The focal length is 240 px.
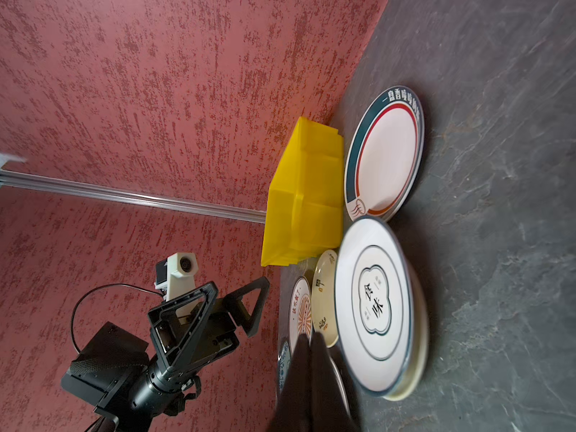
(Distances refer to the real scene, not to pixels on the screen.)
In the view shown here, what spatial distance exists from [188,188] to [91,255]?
1.164ft

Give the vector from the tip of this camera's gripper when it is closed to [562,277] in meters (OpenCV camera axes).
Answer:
(0.159, -0.013, 0.039)

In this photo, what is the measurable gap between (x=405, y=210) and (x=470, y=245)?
9.3cm

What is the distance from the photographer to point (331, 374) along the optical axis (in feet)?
0.238

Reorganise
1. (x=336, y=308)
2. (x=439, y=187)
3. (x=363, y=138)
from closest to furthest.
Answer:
1. (x=439, y=187)
2. (x=336, y=308)
3. (x=363, y=138)

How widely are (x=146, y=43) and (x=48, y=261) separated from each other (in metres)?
0.716

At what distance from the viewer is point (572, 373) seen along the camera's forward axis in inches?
4.95

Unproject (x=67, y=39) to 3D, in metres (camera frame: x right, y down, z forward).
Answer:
(-0.424, -0.321, 0.497)

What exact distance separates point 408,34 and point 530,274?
321mm

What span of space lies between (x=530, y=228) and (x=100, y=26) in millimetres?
690

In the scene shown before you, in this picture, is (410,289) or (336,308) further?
(336,308)

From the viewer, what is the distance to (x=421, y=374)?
223 mm

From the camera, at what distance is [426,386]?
0.221m

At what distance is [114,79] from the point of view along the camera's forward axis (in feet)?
1.841

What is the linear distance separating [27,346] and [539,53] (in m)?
1.124

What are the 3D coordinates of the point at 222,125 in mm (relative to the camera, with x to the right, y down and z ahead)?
(-170, -226, 657)

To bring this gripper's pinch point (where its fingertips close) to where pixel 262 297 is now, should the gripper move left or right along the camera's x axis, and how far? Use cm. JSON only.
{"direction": "left", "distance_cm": 4.0}

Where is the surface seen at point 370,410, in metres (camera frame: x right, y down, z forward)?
(0.103, 0.223, 0.294)

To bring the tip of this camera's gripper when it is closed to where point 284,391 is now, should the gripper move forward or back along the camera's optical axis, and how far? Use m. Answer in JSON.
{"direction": "back", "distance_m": 0.025}

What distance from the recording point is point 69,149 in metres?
0.768

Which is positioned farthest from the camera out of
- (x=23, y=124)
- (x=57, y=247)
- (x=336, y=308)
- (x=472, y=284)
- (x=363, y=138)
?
(x=57, y=247)

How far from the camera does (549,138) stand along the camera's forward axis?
0.483ft

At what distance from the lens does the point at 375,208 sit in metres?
0.334

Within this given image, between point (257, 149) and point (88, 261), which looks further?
point (88, 261)

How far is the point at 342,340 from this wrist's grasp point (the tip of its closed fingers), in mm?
276

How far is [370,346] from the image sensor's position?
0.946ft
